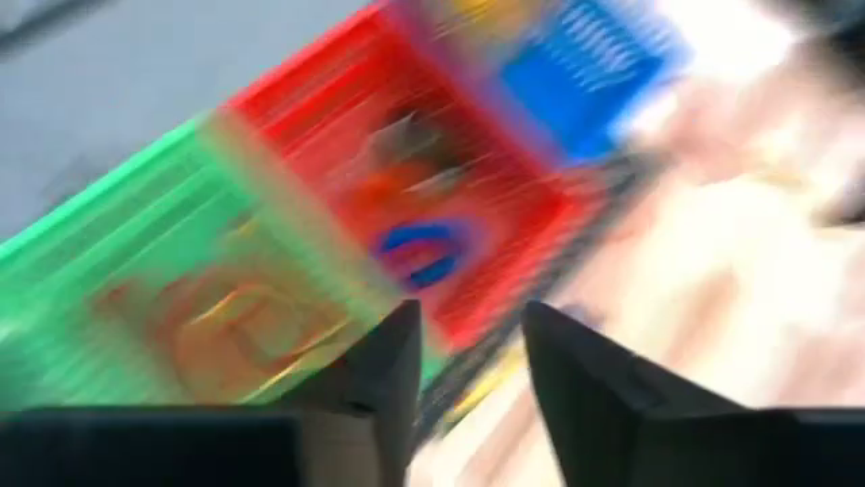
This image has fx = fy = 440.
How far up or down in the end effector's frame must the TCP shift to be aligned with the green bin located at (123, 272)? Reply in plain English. You'd move 2.9 cm down.
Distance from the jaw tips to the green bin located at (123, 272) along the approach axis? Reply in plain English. Approximately 9.8 cm.
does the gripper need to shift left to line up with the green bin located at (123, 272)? yep
